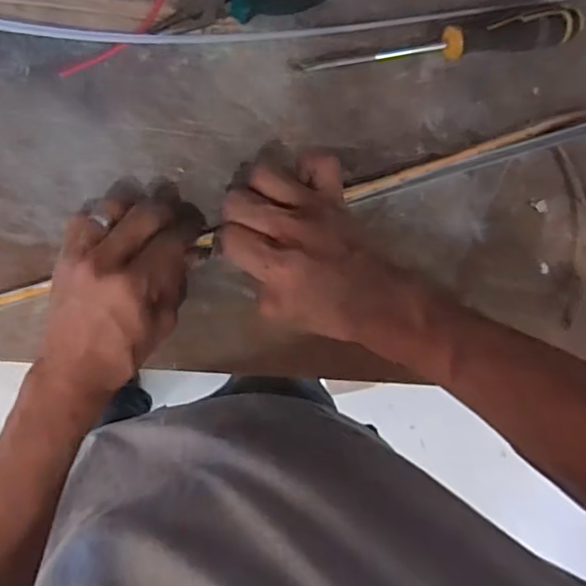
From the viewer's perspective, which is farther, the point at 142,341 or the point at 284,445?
the point at 284,445

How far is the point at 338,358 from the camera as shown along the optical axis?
0.447 metres

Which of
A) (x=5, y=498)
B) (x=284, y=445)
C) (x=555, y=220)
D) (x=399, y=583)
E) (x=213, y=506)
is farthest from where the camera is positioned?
(x=555, y=220)

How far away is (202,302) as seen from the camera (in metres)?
0.421

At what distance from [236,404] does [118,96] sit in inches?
11.87

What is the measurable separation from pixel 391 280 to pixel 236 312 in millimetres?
113

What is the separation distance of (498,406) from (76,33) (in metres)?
0.383

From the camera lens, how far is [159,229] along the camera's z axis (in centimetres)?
36.5

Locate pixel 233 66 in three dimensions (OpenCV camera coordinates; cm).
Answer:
(-4.7, -17.4, 42.1)

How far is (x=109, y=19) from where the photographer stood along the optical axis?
39.0cm

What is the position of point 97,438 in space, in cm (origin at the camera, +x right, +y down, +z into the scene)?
(-18.6, 13.5, 53.2)

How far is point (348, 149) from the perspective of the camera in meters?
0.451

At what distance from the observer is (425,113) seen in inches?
18.46

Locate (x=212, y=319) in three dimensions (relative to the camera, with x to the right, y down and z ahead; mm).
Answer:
(-62, 18, 424)

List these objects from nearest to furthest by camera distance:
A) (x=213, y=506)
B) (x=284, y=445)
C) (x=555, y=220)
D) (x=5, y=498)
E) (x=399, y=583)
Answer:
1. (x=399, y=583)
2. (x=5, y=498)
3. (x=213, y=506)
4. (x=284, y=445)
5. (x=555, y=220)

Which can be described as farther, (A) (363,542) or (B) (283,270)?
(B) (283,270)

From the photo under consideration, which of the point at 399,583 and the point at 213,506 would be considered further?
the point at 213,506

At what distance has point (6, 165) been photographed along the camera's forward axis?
1.243 ft

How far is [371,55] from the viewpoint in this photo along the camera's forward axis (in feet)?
1.461

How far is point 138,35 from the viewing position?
0.398 metres

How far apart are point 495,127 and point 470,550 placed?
32.2 centimetres

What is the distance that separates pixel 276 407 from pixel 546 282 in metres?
0.247

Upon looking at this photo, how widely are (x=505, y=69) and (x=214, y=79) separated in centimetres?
23.1
